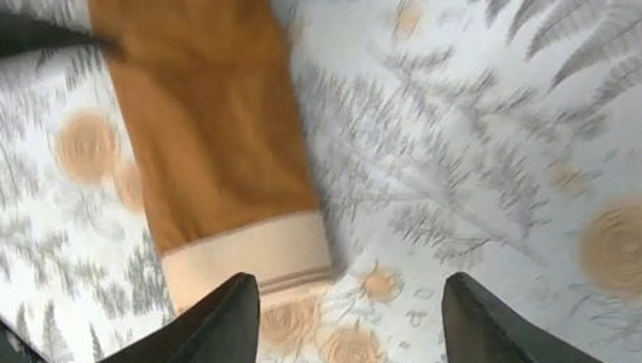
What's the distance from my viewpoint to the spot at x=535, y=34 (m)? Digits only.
0.291
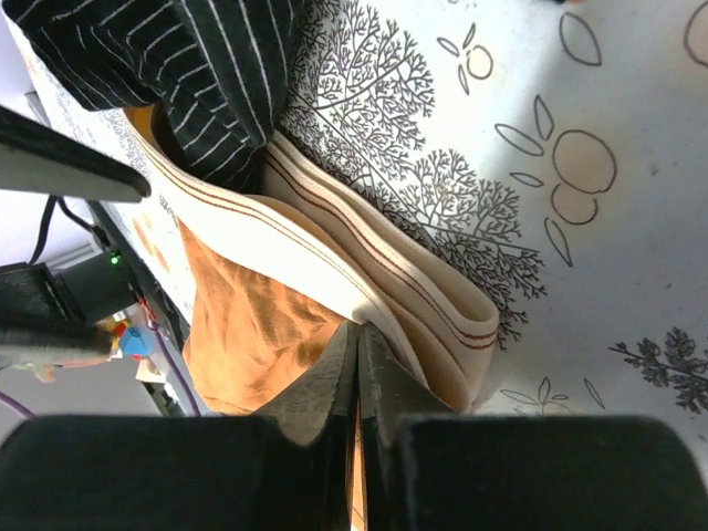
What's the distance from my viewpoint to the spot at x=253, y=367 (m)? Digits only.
0.210
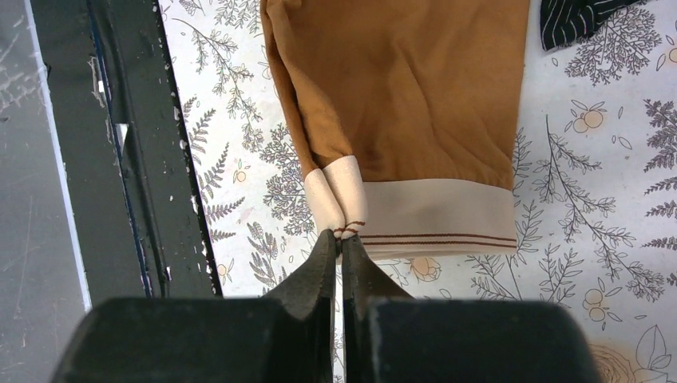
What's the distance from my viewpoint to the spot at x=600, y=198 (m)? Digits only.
0.201
